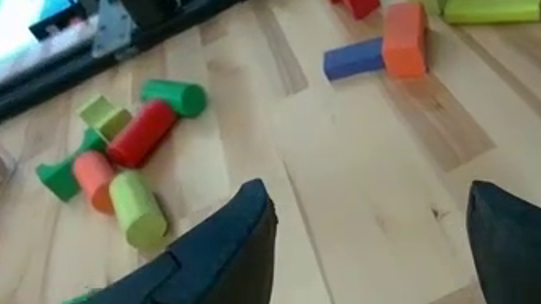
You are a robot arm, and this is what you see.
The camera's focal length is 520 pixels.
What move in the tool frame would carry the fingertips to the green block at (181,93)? Left: 5.4 in, down: 3.1 in, forward: 13.4 in.
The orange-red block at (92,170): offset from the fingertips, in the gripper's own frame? Left: 7.9 in, down: 5.0 in, forward: 11.2 in.
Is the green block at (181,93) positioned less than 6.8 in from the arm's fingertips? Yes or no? No.
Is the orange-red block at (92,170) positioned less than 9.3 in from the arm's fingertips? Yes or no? No.
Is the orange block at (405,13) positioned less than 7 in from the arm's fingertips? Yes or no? No.
